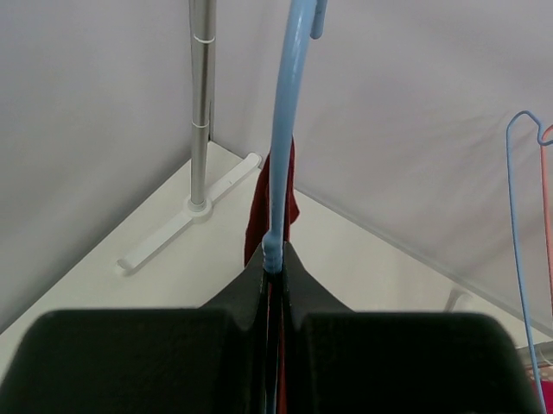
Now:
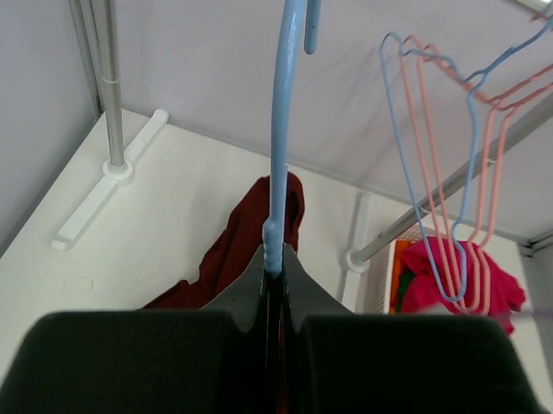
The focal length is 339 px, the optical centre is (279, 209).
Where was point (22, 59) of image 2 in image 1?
[133, 95]
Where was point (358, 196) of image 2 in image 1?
[453, 293]
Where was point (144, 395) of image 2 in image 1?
on the gripper
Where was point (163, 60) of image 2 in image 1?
[264, 108]
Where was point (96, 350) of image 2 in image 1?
on the gripper
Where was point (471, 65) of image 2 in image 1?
out of view
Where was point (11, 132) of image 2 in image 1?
[109, 157]
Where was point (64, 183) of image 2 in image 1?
[146, 209]
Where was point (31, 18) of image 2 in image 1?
[151, 60]
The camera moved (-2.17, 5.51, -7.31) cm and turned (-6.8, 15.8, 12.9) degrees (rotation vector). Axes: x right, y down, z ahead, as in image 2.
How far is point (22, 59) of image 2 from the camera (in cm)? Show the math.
Same point in image 1: (133, 95)
Lens distortion: small
Without the rotation = (133, 95) rotated by (6.8, -15.8, -12.9) degrees = (-42, 77)
Disparity in x = -42 - 22 = -64 px
Pixels from centre = -42 - 279 = -321 px
Depth = (focal length * move right - pixels from centre * move ahead) / disparity = (339 * (-2.17) - (-321) * (-7.31)) / (-64) = (-735.63 - 2346.51) / (-64) = -3082.14 / (-64) = 48.2 cm
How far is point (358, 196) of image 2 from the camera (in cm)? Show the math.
Same point in image 1: (453, 293)
Lens distortion: small
Without the rotation = (453, 293) rotated by (6.8, -15.8, -12.9) degrees = (354, 219)
Disparity in y = 219 - 196 = 23 px
Pixels from centre = 219 - 209 = 10 px
Depth = (focal length * move down - pixels from centre * move ahead) / disparity = (339 * 5.51 - 10 * (-7.31)) / 23 = (1867.89 - (-73.1)) / 23 = 1940.99 / 23 = 84.4 cm
